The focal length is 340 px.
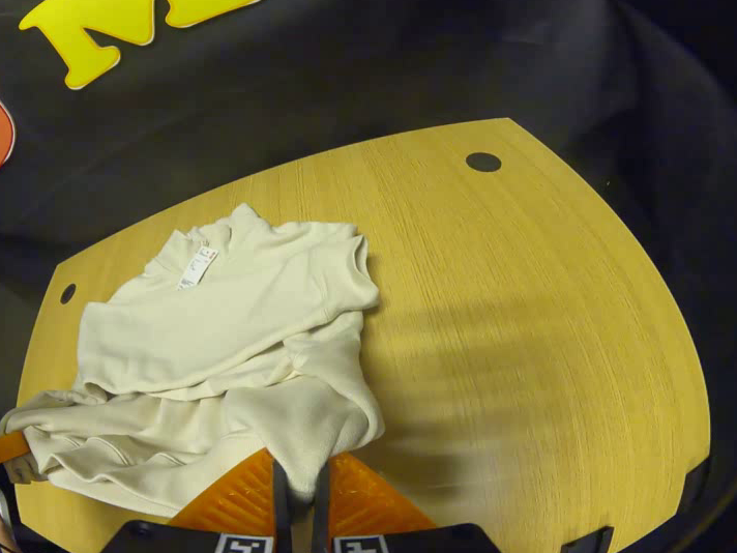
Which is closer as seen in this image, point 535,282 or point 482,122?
point 535,282

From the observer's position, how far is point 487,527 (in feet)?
0.67

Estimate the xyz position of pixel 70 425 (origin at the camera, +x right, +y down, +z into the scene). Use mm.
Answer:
(-346, 196, 234)

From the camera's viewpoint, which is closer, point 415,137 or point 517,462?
point 517,462

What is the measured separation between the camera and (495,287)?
35.9 cm

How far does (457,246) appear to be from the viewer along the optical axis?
40.4cm

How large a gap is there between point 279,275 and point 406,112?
421 millimetres

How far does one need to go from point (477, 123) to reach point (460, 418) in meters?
0.58

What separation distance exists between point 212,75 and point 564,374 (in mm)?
646

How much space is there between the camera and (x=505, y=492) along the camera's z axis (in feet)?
0.73

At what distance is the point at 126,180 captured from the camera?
0.49 m

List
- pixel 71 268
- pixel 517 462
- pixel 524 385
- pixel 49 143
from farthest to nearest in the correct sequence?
pixel 71 268, pixel 49 143, pixel 524 385, pixel 517 462

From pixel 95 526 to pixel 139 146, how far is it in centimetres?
70.5

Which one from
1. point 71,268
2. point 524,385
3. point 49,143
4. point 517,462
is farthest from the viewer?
point 71,268

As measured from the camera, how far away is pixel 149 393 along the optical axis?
0.31 metres

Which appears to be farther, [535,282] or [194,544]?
[535,282]

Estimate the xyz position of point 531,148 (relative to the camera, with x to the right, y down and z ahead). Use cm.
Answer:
(29.7, -25.8, 49.8)

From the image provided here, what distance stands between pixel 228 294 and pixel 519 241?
15.03 inches

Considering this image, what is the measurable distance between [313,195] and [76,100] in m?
0.47

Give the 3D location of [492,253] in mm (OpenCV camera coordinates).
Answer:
(153, -35, 389)

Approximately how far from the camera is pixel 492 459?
24.8 centimetres

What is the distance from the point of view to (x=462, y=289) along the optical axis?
0.37 meters

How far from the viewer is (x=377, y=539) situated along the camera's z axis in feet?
0.20
